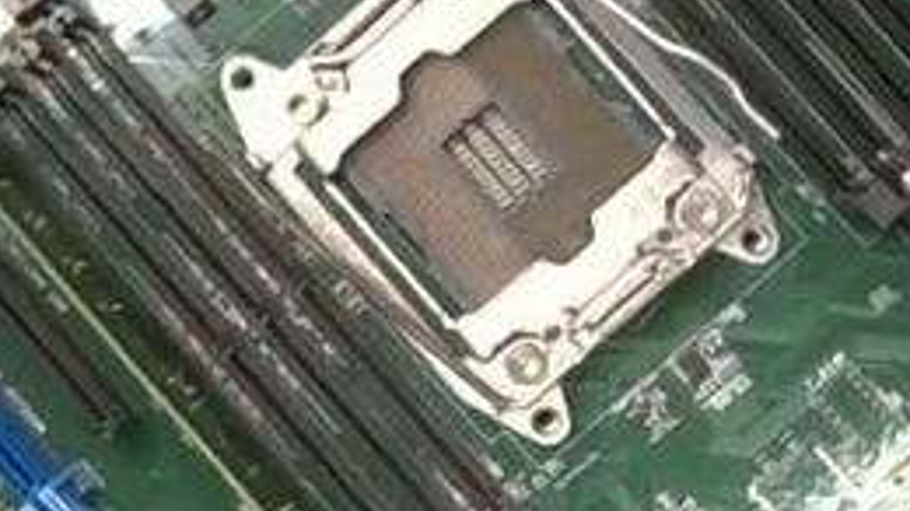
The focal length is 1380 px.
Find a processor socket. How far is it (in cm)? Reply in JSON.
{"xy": [491, 155], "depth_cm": 28.5}
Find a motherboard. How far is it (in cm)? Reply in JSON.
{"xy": [327, 131], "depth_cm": 28.4}
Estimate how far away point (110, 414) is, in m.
0.284
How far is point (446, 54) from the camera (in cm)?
28.3
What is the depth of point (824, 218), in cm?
28.1
